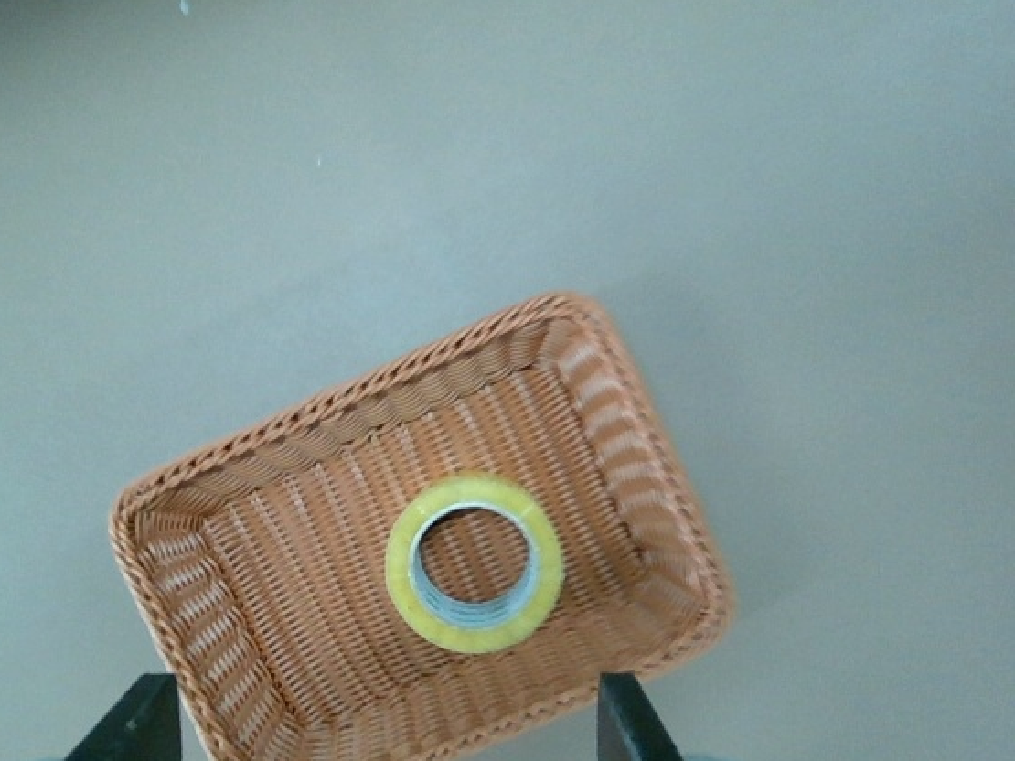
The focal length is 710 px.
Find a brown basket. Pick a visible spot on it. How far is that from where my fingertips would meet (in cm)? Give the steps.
Where the fingertips would meet: at (390, 689), depth ~ 16.4 cm
Brown basket: at (249, 546), depth ~ 49.1 cm
Forward = object depth - fingertip depth = 49.1 - 16.4 = 32.7 cm
Right of the fingertips ~ -11.8 cm
Down from the fingertips ~ 2.4 cm
Total distance = sqrt(forward**2 + right**2 + down**2) = sqrt(32.7**2 + (-11.8)**2 + 2.4**2) = 34.8 cm
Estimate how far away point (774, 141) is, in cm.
47.9
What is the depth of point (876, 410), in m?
0.479
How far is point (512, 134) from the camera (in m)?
0.485
